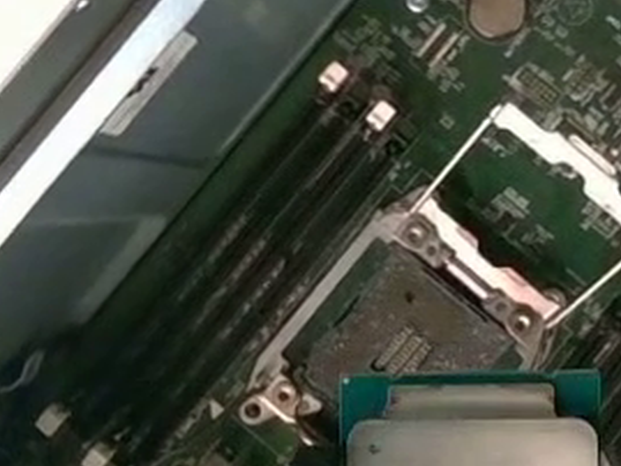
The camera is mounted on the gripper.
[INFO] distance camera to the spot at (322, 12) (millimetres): 303
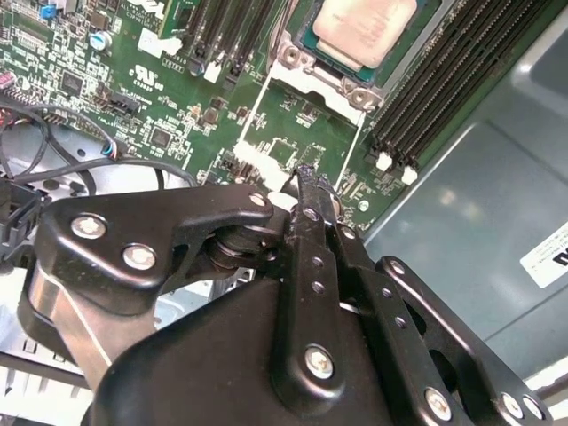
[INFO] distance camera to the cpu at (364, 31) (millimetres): 183
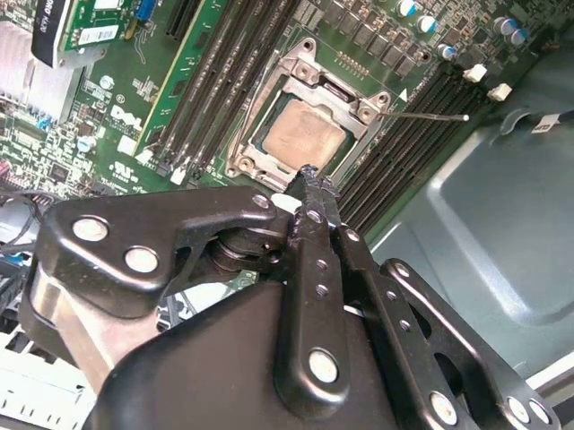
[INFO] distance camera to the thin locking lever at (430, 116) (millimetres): 221
